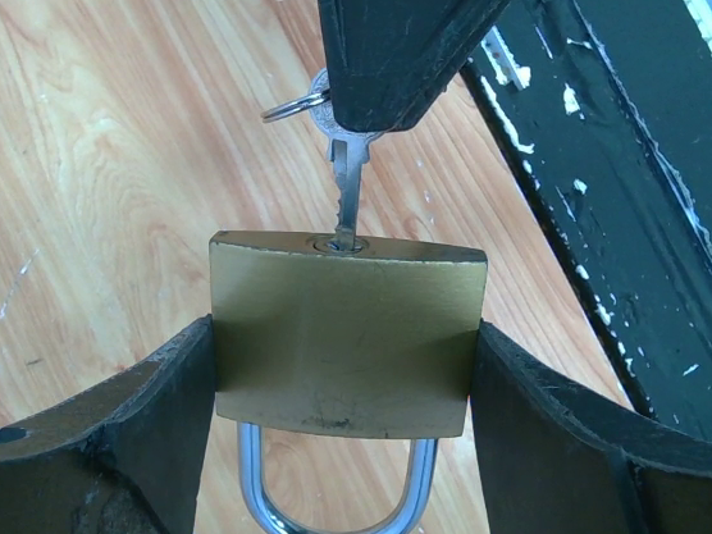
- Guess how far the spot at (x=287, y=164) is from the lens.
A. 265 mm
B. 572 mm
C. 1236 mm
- A. 265 mm
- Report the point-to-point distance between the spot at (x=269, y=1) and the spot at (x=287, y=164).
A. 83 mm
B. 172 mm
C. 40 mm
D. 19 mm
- A. 83 mm
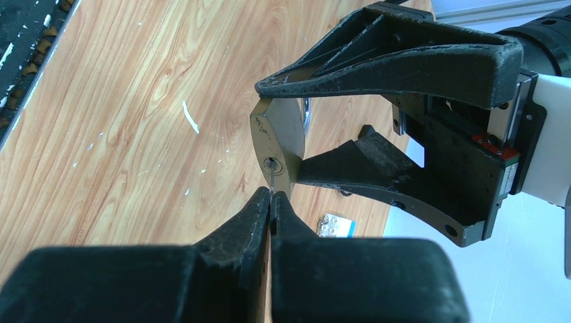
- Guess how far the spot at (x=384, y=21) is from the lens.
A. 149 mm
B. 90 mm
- A. 149 mm
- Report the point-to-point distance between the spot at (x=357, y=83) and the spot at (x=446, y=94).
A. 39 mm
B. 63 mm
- A. 39 mm
